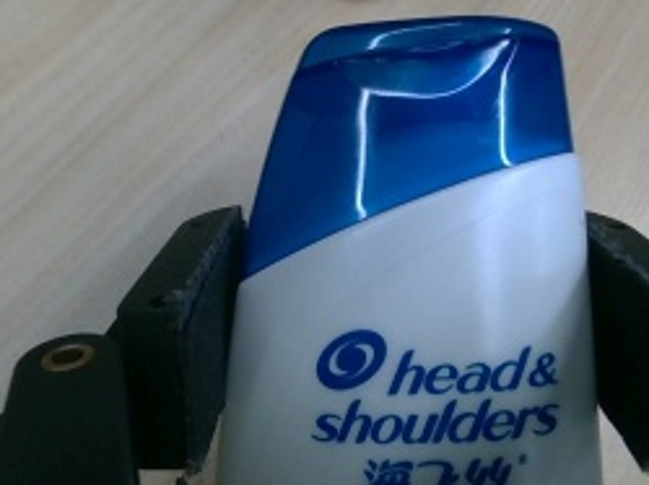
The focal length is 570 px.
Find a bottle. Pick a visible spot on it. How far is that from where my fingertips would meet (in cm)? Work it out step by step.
Where the fingertips would meet: pixel (398, 247), depth: about 11.4 cm
Bottle: pixel (408, 408), depth: about 7.4 cm
Ahead = object depth - fingertip depth = 7.4 - 11.4 = -4.0 cm
Right of the fingertips: about -0.2 cm
Down from the fingertips: about 1.9 cm
Straight-line distance = sqrt(ahead^2 + right^2 + down^2) = sqrt((-4.0)^2 + (-0.2)^2 + 1.9^2) = 4.4 cm
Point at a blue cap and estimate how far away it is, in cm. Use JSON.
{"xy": [424, 105], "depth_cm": 7.8}
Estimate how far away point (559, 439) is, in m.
0.076
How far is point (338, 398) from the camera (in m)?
0.075
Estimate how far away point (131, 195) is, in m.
0.146
